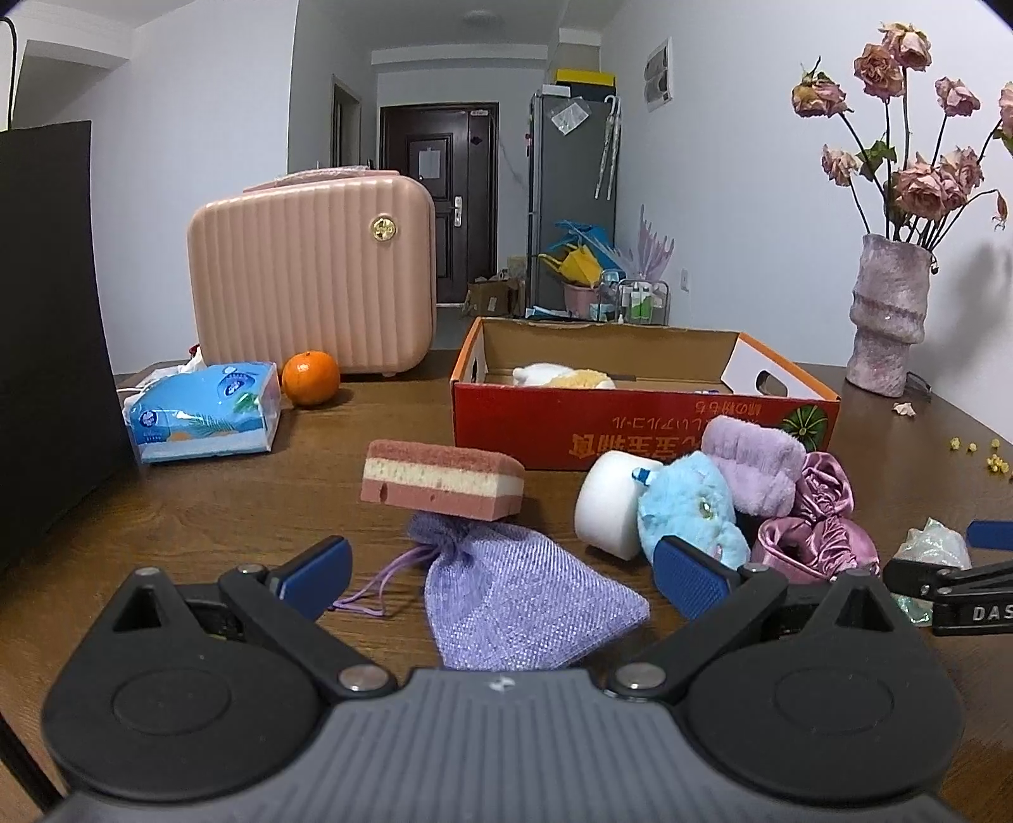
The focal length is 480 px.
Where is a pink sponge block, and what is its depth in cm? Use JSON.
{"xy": [473, 484], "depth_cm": 21.9}
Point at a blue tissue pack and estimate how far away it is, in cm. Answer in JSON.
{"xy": [216, 409], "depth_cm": 34.8}
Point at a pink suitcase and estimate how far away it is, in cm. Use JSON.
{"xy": [325, 258], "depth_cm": 47.0}
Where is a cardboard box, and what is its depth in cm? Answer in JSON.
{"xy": [659, 409], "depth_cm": 33.2}
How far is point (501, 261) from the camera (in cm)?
460.5
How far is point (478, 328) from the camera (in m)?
0.490
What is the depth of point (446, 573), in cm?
21.3
